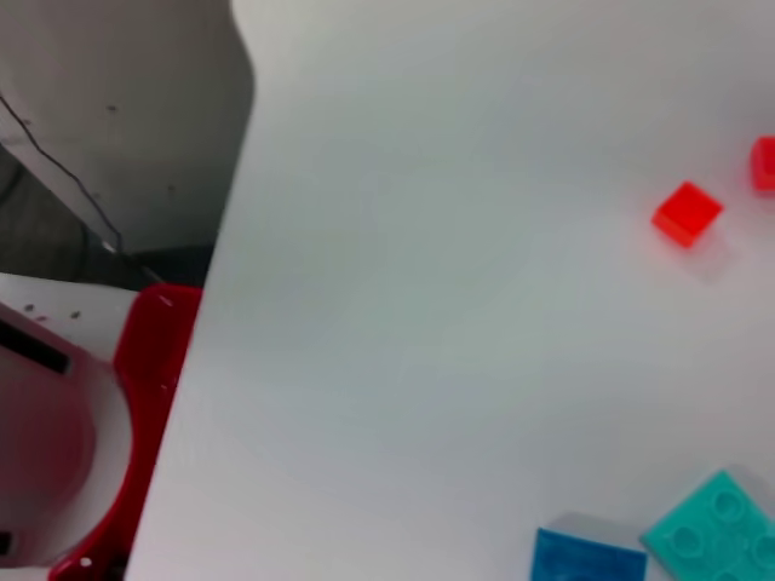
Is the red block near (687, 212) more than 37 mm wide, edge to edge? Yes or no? no
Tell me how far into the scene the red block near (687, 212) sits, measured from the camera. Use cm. 25.0 cm
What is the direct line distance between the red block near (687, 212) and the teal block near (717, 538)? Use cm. 10.5 cm
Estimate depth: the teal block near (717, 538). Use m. 0.219 m
